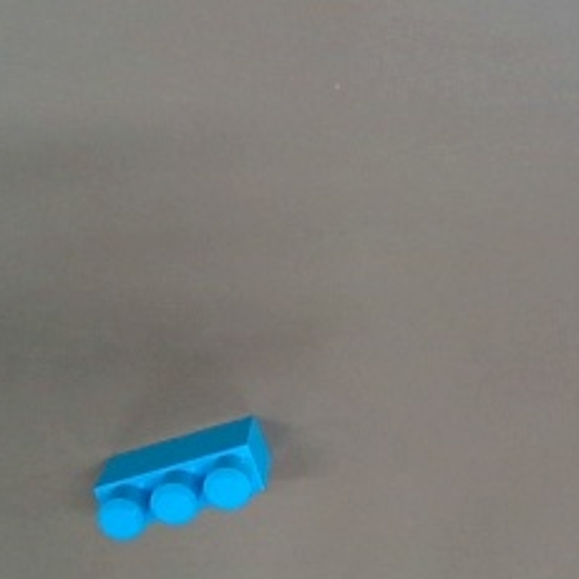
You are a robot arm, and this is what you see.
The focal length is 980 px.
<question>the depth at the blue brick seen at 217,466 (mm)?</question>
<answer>Maybe 551 millimeters.</answer>
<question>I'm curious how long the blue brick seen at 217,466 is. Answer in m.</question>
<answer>close to 0.099 meters</answer>
